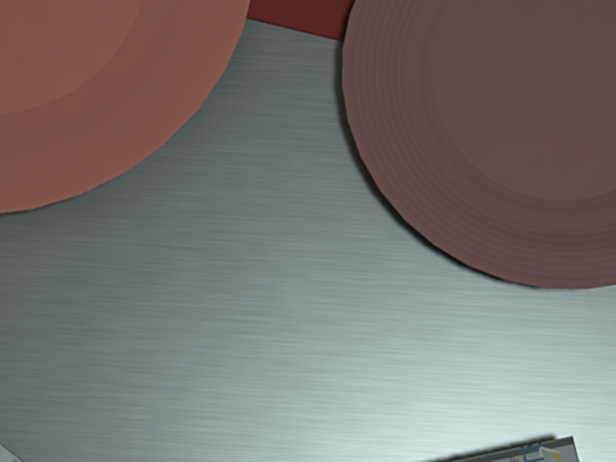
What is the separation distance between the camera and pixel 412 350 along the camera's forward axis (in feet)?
1.96

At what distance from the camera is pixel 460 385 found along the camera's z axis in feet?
1.95

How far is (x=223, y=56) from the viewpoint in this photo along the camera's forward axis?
0.60 meters

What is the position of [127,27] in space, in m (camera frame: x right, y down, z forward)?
(-0.088, -0.099, 0.626)

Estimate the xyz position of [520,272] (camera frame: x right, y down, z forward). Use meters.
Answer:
(0.098, 0.019, 0.590)

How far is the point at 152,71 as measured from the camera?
613mm

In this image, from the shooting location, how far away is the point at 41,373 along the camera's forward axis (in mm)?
593

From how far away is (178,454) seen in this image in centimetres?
58.6

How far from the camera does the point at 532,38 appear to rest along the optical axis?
2.059 ft

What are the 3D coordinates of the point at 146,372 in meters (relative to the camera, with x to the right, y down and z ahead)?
(-0.074, 0.065, 0.594)

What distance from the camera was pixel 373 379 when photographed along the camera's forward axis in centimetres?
59.5

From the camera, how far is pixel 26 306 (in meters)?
0.60
